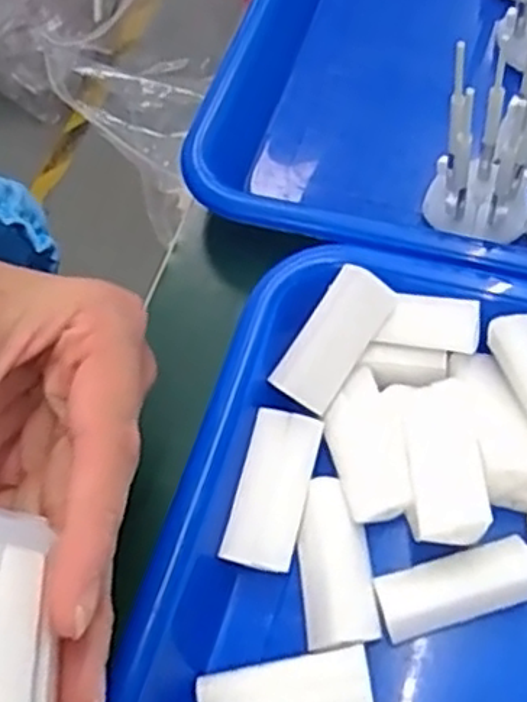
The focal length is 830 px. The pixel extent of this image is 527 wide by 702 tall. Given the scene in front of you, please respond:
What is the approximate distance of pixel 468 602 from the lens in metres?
0.239

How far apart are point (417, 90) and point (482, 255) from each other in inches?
3.76

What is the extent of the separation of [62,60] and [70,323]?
64.1 cm

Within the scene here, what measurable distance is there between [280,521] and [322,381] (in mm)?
44

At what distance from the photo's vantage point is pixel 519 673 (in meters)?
0.236

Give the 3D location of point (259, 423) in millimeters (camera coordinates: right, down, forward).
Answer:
(-1, 22, 261)

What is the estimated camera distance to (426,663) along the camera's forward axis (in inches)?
9.47

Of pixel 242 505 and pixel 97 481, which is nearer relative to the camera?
pixel 97 481

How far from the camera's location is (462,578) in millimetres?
241

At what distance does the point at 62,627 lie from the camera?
177 millimetres

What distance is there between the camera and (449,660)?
240mm

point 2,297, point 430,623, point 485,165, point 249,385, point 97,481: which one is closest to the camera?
point 97,481

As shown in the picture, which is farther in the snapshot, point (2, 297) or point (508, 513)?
point (508, 513)

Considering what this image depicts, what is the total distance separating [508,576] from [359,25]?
0.799ft

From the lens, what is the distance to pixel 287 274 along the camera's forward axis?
0.275m

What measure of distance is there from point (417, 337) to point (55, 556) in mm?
133

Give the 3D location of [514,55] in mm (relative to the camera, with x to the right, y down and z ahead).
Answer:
(106, -125, 331)

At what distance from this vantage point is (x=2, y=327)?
0.709 ft

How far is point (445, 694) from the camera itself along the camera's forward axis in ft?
0.776

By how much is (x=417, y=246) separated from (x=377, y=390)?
0.051 metres

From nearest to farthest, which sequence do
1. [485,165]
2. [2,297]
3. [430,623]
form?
[2,297]
[430,623]
[485,165]

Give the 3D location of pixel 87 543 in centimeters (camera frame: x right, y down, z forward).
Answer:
(-3.6, 4.0, 18.4)

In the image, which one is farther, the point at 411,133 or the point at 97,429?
the point at 411,133
